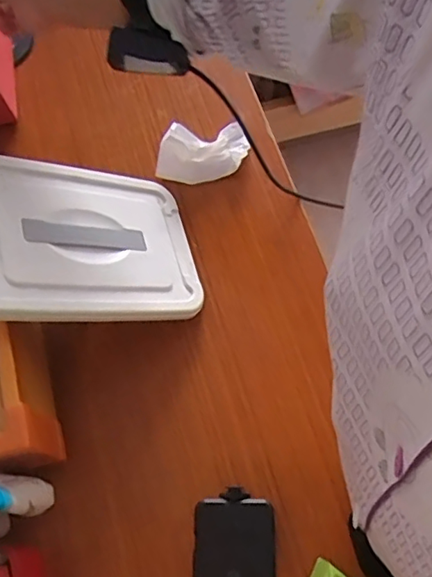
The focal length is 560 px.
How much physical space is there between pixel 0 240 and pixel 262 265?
27.3cm

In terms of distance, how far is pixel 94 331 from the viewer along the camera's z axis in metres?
0.582

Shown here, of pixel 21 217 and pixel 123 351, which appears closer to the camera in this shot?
pixel 21 217

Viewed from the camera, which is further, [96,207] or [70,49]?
[70,49]

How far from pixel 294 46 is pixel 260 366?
1.033 ft

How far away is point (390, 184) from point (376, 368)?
100 millimetres

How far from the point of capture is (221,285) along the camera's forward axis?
0.615m

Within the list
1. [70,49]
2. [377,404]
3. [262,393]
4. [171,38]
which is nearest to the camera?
[377,404]

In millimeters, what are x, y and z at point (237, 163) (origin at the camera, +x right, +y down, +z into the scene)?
(26, -150, 674)

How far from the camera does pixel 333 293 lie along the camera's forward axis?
34.2 cm

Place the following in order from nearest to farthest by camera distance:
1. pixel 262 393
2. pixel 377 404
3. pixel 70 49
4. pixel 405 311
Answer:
1. pixel 405 311
2. pixel 377 404
3. pixel 262 393
4. pixel 70 49

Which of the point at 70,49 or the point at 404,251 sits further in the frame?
the point at 70,49

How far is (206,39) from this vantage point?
472 mm

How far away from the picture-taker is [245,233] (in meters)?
0.646

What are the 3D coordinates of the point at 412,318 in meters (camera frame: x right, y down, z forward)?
(0.093, 0.014, 0.261)

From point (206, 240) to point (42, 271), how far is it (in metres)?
0.199

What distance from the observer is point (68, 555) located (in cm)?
53.1

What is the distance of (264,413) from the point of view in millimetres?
564

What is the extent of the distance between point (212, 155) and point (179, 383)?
27.6cm

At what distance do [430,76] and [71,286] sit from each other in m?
0.365

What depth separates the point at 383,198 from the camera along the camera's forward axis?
303 millimetres

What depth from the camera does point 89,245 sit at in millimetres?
556

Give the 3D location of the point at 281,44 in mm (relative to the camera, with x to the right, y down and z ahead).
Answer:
(48, -176, 403)
